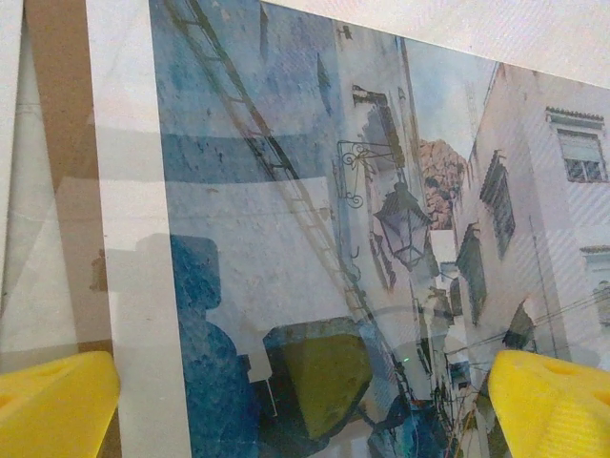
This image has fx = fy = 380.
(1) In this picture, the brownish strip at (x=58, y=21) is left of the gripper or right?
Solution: left
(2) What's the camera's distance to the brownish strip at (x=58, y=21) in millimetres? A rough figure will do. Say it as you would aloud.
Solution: ninety-eight millimetres
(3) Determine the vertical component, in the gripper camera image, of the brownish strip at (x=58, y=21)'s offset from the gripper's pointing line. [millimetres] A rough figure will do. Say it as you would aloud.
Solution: up seventy-nine millimetres
